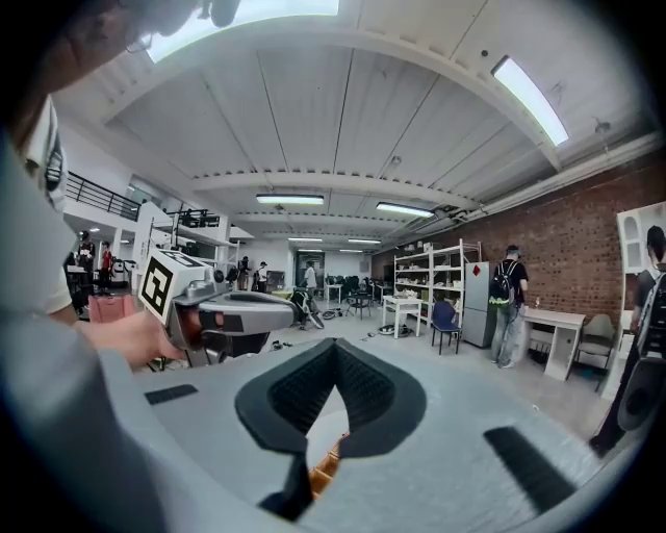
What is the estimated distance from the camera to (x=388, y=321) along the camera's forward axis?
405.7 centimetres

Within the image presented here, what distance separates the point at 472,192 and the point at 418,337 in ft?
10.391

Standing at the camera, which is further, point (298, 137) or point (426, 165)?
point (426, 165)

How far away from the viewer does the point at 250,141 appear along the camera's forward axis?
159.0cm

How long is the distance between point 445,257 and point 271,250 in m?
5.666

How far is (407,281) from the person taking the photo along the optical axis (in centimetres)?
473.0

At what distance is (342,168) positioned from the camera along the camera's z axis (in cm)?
226.5

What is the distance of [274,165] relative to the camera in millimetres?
2148

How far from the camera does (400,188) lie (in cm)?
250.4

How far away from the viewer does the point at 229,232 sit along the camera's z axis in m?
3.787

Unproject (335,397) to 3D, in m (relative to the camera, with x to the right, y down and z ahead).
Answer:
(0.007, 1.453, 1.387)

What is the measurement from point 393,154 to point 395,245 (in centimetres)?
410.7

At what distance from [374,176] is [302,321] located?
11.348 ft

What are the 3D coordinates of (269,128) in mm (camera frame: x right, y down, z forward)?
(-773, -1569, 1428)

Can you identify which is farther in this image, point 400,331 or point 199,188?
point 400,331

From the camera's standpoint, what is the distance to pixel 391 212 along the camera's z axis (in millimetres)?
3941

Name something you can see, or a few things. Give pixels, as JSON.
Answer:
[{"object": "box", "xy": [325, 468]}]

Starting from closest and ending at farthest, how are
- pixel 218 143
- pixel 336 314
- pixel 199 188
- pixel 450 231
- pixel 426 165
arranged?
pixel 218 143 → pixel 426 165 → pixel 199 188 → pixel 450 231 → pixel 336 314
